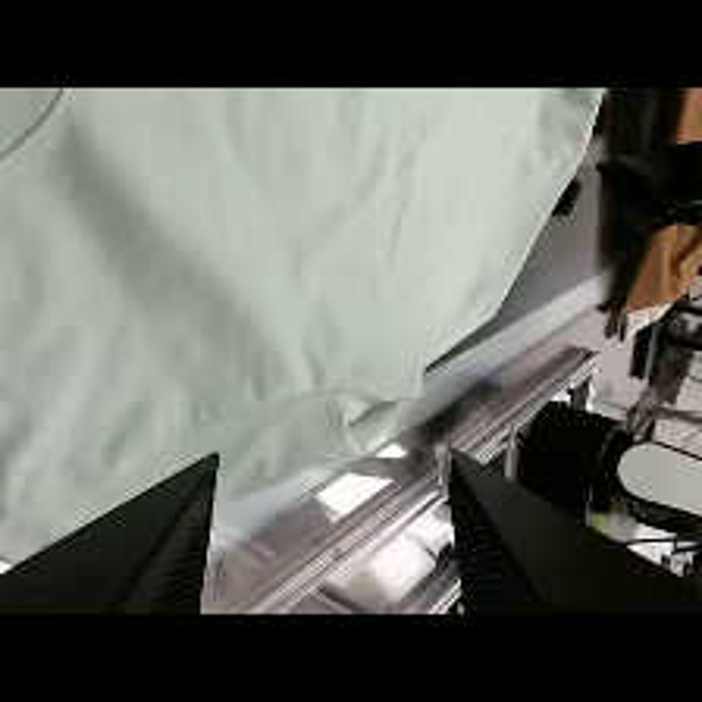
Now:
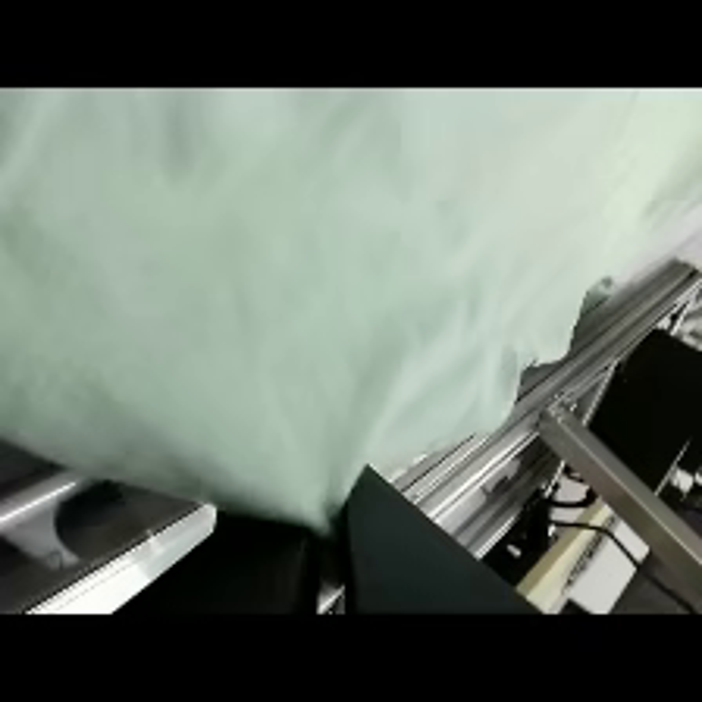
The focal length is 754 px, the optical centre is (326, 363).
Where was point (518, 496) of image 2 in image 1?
[464, 562]
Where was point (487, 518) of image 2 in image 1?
[436, 583]
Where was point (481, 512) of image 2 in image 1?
[429, 577]
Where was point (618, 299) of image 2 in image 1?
[511, 383]
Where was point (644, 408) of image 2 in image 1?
[551, 468]
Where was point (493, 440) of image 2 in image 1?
[404, 503]
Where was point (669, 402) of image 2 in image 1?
[568, 458]
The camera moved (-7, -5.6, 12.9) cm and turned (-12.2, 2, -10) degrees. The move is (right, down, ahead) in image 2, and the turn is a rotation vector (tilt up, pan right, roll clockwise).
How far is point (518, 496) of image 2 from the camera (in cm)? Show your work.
In image 1: (464, 562)
Lens distortion: small
Without the rotation = (464, 562) rotated by (12.2, -2, 10) degrees = (411, 415)
Disparity in x = 411 - 518 = -107 px
Pixels from centre = 411 - 326 = 85 px
Depth = (focal length * move right - pixels from centre * move ahead) / disparity = (754 * (-7) - 85 * 12.9) / (-107) = (-5278 - 1096.5) / (-107) = -6374.5 / (-107) = 59.6 cm
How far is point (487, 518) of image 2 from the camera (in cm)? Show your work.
In image 1: (436, 583)
Lens distortion: small
Without the rotation = (436, 583) rotated by (12.2, -2, 10) degrees = (381, 429)
Disparity in x = 381 - 487 = -106 px
Pixels from centre = 381 - 326 = 55 px
Depth = (focal length * move right - pixels from centre * move ahead) / disparity = (754 * (-7) - 55 * 12.9) / (-106) = (-5278 - 709.5) / (-106) = -5987.5 / (-106) = 56.5 cm
